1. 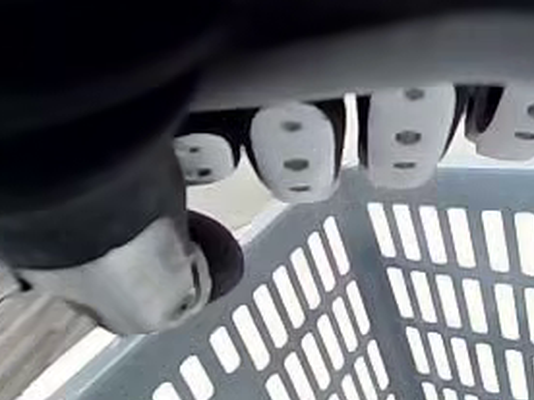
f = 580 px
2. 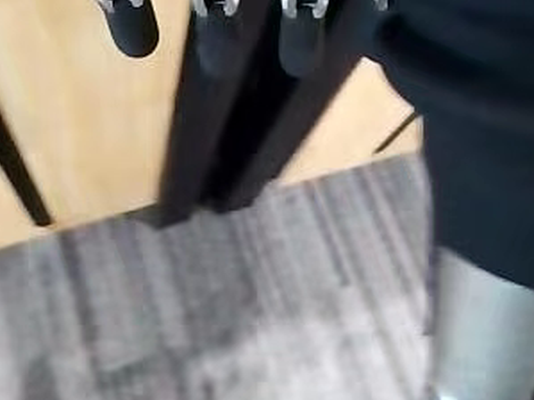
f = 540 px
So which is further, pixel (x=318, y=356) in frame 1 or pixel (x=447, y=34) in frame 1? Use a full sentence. When pixel (x=318, y=356) in frame 1 and pixel (x=447, y=34) in frame 1 are compared by camera distance, the farther is pixel (x=318, y=356) in frame 1.
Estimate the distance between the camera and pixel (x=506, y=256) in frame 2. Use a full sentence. From where the picture was taken, pixel (x=506, y=256) in frame 2 is about 8.0 cm away.
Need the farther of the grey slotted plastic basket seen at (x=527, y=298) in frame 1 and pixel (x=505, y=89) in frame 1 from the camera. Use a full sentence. Of the grey slotted plastic basket seen at (x=527, y=298) in frame 1 and pixel (x=505, y=89) in frame 1, the more remote from the camera is the grey slotted plastic basket seen at (x=527, y=298) in frame 1.
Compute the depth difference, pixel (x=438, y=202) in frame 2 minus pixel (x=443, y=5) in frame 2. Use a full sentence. Depth-wise, pixel (x=438, y=202) in frame 2 exceeds pixel (x=443, y=5) in frame 2 by 2.3 cm.
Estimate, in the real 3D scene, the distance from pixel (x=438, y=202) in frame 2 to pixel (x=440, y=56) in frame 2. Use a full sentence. The segment joining pixel (x=438, y=202) in frame 2 and pixel (x=440, y=56) in frame 2 has a length of 2.6 cm.
